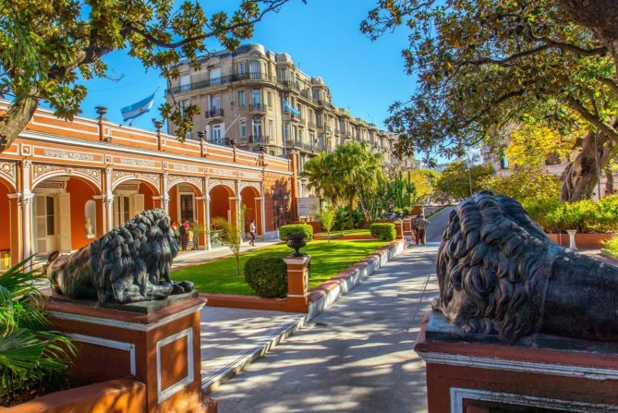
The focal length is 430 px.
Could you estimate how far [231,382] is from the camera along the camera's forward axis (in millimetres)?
4877

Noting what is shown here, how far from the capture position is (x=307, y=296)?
25.0ft

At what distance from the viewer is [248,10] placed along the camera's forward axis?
5482 millimetres

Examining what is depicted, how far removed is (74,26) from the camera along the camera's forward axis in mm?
5029

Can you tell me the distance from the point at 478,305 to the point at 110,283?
2.77 metres

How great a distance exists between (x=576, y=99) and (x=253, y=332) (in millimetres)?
9225

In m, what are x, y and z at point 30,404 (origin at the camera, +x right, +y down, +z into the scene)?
(-1.76, 1.25, 2.51)

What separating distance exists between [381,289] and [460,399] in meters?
7.43

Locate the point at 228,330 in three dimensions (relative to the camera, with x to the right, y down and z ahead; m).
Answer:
(-1.29, 1.93, 6.64)

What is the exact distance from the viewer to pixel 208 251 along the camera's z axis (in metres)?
19.5

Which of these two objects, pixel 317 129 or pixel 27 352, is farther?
pixel 317 129

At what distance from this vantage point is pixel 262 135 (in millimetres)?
34550

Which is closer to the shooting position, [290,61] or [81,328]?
[81,328]

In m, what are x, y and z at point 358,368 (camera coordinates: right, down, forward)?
(0.55, 1.91, 5.24)

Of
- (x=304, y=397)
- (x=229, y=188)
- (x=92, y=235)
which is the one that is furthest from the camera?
(x=229, y=188)

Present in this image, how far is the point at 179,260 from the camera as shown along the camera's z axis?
53.7ft

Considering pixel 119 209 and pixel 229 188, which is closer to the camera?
pixel 119 209

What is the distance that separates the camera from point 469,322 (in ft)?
8.90

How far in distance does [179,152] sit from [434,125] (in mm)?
13413

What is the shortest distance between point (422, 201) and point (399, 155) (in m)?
47.3

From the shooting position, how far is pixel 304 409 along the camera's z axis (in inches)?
166

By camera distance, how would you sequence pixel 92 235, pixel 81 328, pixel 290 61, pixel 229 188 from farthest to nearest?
pixel 290 61, pixel 229 188, pixel 92 235, pixel 81 328

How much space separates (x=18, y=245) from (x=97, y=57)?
399 inches
